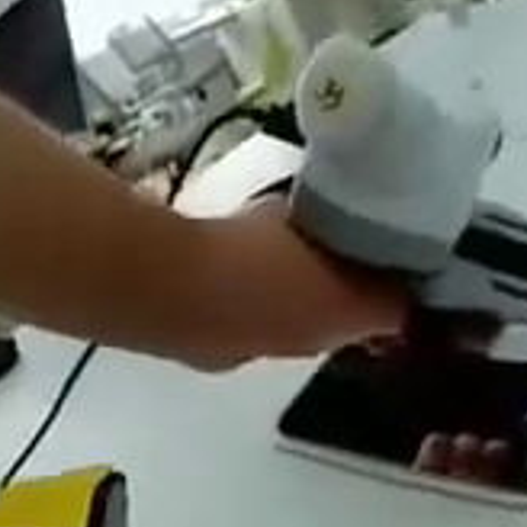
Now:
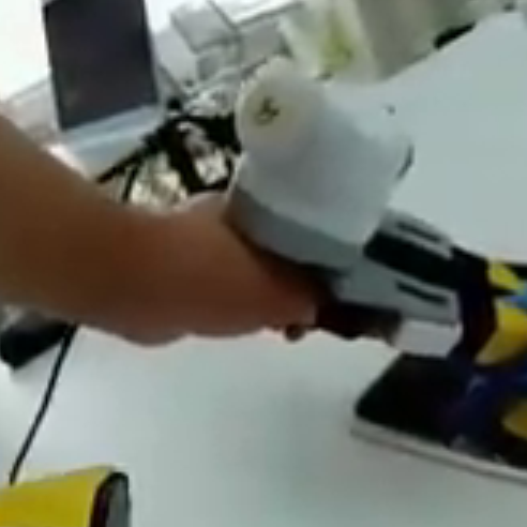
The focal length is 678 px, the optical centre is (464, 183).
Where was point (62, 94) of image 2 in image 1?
out of view
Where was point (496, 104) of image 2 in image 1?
hidden
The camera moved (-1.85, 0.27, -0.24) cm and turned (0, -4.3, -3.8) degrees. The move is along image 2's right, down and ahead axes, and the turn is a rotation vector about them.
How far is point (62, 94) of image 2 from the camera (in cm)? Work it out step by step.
Same point in image 1: out of view, so can't triangulate
Depth ≈ 97.1 cm
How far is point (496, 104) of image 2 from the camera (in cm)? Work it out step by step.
Same point in image 1: hidden, so can't triangulate
Depth ≈ 81.3 cm
